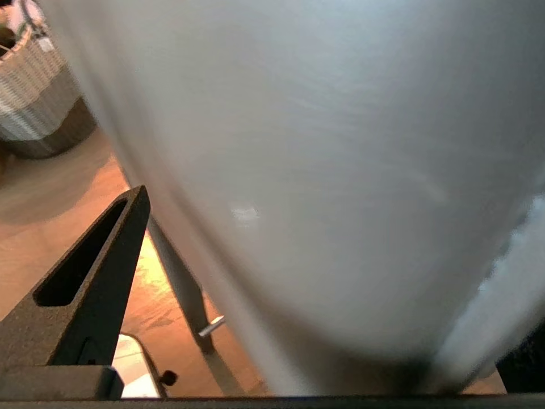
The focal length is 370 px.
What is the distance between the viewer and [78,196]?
1.143 metres

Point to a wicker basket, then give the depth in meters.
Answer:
[6,101], 1.053 meters

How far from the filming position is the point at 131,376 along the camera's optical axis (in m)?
0.518

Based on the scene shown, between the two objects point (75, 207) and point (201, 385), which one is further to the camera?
point (75, 207)

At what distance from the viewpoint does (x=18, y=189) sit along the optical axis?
47.07 inches

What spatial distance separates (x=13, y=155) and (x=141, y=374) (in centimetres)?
118.3

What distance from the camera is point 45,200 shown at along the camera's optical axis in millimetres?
1145

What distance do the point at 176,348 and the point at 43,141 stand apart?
0.897 metres

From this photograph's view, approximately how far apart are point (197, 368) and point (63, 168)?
2.923 ft

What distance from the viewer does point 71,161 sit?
49.81 inches

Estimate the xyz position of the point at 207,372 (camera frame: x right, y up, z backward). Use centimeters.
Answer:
(-13.1, -33.9, -72.5)

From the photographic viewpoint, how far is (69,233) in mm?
1043

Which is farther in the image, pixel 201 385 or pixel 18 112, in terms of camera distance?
pixel 18 112

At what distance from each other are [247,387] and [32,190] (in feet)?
3.225

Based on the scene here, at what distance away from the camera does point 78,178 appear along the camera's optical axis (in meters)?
1.200

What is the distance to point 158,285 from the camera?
86.4 centimetres

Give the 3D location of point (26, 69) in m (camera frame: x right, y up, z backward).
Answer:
(-0.735, 0.404, -1.068)
